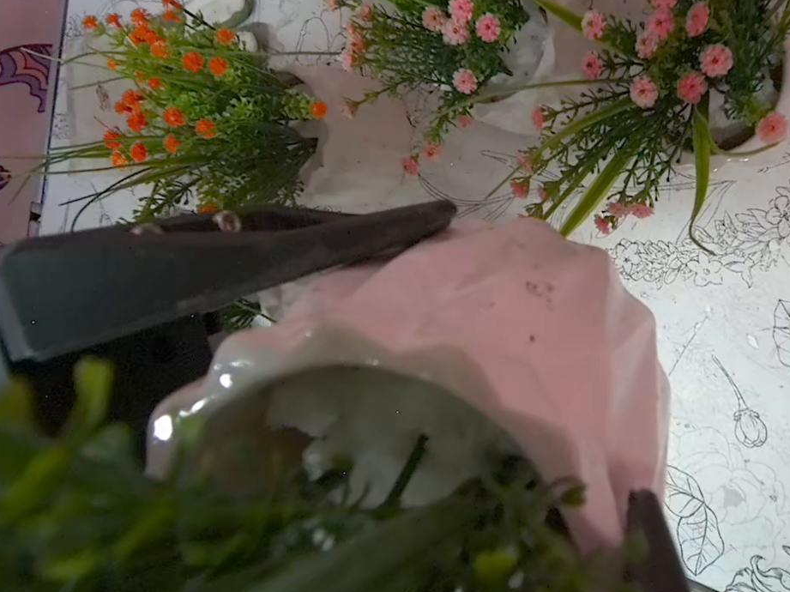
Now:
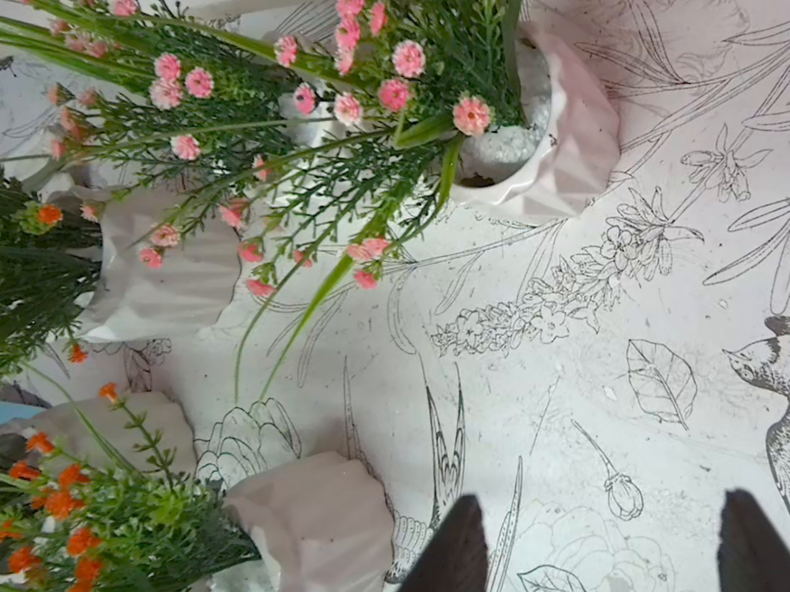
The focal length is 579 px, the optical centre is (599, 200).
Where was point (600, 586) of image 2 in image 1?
[716, 492]
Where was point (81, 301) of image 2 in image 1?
[296, 170]
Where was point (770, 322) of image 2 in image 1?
out of view
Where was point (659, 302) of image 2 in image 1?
out of view
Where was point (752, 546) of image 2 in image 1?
on the gripper
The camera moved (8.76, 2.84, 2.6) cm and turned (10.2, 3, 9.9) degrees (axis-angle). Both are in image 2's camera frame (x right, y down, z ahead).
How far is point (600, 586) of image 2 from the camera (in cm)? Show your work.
In image 1: (716, 492)
Lens distortion: small, but non-square pixels can throw off triangulation
Depth by eye ≈ 30.3 cm
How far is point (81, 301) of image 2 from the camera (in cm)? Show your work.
In image 1: (296, 170)
Lens distortion: small
Without the rotation = (296, 170) rotated by (-10.2, -3, -9.9) degrees = (260, 332)
Disparity in x = 260 − 81 = 179 px
Pixels from centre = 260 − 599 = -339 px
Depth = (focal length × move right − pixels from centre × move ahead) ÷ disparity = (579 × 8.76 − (-339) × 2.6) ÷ 179 = (5072.04 − (-881.4)) ÷ 179 = 5953.44 ÷ 179 = 33.3 cm
